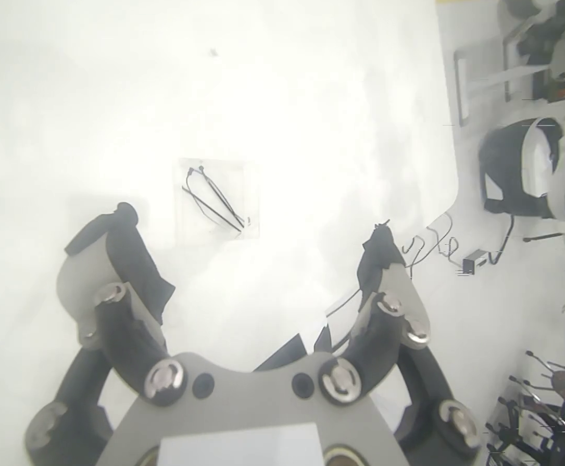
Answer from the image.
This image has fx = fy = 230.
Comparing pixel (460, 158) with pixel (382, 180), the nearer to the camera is pixel (382, 180).
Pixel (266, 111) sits one foot from the camera.
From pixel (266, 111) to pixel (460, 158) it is seven feet.
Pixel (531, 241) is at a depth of nine feet.
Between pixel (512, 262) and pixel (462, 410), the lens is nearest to pixel (462, 410).
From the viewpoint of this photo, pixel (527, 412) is eleven feet away.
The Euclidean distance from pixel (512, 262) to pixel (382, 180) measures ten feet.
